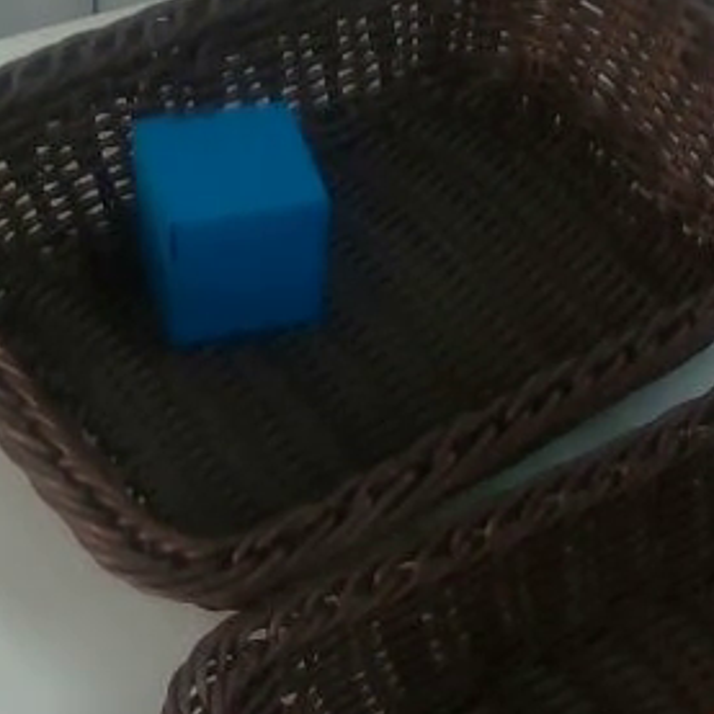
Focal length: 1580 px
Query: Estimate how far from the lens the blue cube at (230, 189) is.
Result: 47 cm or so.
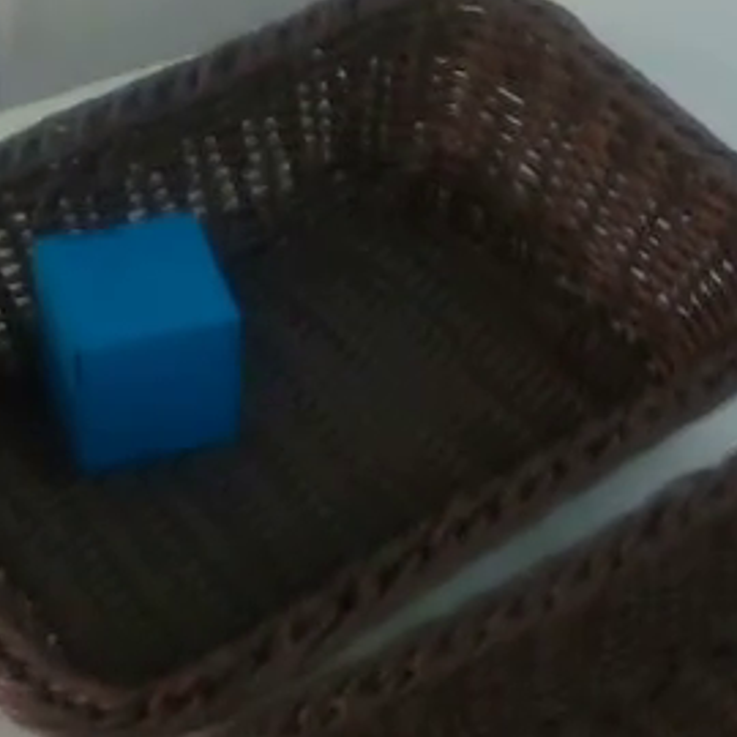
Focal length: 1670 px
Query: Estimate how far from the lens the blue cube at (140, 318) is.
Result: 47 cm or so.
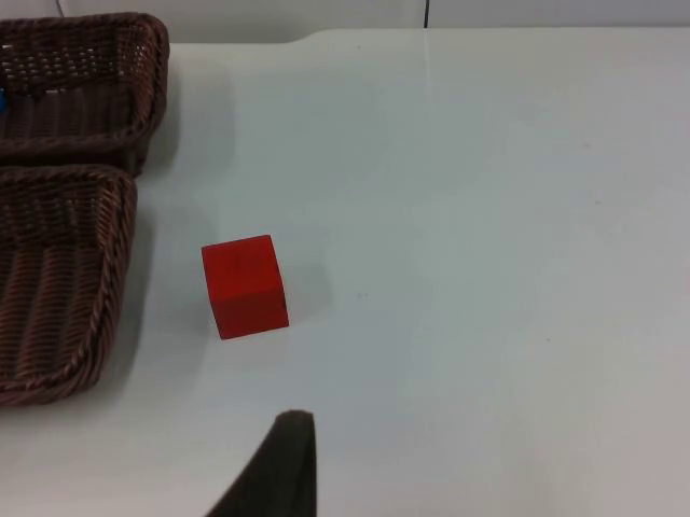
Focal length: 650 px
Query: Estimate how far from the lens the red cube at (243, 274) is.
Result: 44 cm or so.
